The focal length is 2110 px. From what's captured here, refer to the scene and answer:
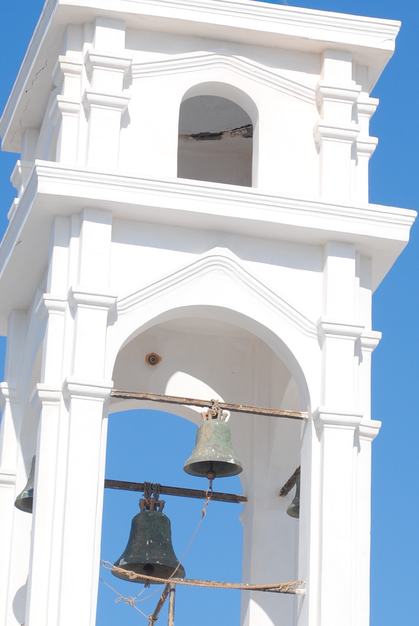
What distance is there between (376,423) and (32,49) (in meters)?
4.71

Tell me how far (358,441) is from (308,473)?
0.52 m

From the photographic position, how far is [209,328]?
751 inches

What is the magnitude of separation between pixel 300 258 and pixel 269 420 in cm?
192

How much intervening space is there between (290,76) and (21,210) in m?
2.64

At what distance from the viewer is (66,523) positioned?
52.0ft

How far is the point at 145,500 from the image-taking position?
17.6m

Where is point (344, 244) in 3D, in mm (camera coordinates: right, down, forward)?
(1118, -565, 17417)

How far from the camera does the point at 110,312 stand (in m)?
16.7

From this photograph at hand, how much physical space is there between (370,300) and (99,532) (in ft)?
10.5

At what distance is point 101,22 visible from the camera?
1780 centimetres

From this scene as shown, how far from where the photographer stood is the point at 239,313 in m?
17.1

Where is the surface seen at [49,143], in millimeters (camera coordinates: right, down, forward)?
(-1392, -1475, 18363)

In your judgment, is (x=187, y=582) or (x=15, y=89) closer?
(x=187, y=582)

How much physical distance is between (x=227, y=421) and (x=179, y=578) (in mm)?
2048

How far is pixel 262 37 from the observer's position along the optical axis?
18073mm

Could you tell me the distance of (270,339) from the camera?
17.2 metres

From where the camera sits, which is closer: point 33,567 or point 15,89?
point 33,567

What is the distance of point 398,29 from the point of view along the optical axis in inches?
715

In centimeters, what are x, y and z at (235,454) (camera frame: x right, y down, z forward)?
(22, 117, 1749)
